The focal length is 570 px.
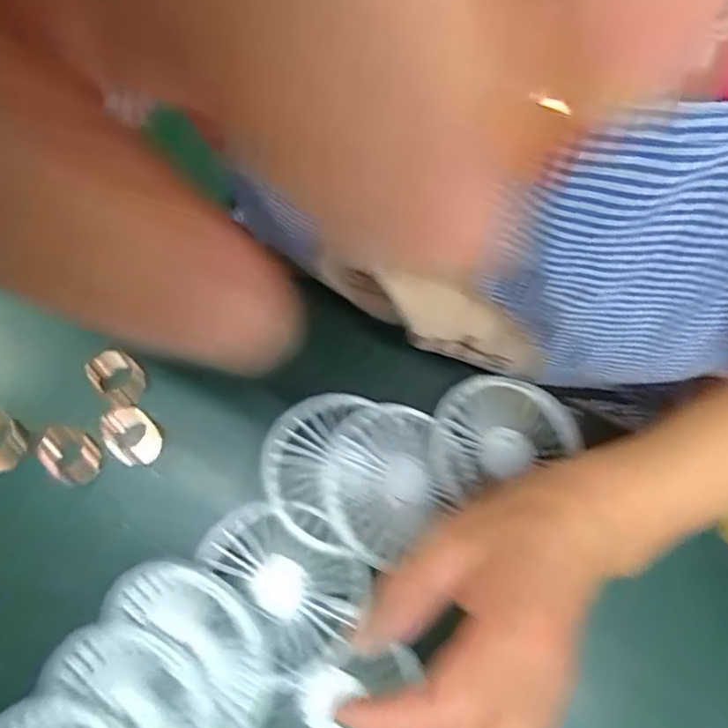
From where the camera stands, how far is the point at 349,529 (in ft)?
0.951

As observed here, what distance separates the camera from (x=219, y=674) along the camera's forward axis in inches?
10.77

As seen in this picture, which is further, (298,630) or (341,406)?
(341,406)

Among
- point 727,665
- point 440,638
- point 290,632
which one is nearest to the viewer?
point 440,638

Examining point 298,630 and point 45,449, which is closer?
point 298,630

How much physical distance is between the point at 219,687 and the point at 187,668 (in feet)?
0.059

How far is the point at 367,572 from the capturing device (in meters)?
0.302

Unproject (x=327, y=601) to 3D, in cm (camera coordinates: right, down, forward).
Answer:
(-1.9, 12.2, 29.5)

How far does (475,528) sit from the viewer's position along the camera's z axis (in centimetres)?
24.3

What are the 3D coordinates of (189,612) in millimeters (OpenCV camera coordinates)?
(-85, 121, 279)

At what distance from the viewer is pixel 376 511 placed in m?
0.298

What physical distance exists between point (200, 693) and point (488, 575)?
0.500 feet

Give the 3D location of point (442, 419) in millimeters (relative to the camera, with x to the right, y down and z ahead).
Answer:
(44, 31, 319)

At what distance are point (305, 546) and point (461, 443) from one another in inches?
4.04

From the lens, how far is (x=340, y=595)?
11.67 inches

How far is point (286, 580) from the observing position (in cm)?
29.7

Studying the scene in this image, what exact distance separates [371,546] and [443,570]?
6.2 cm

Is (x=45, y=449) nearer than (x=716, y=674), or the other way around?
(x=45, y=449)

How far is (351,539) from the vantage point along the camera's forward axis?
28.9cm

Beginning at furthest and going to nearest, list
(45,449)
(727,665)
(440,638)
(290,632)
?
(727,665) > (45,449) > (290,632) > (440,638)

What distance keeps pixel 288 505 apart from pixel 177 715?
0.106 meters

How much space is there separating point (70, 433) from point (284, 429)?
0.128 m

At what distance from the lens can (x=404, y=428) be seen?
12.71 inches
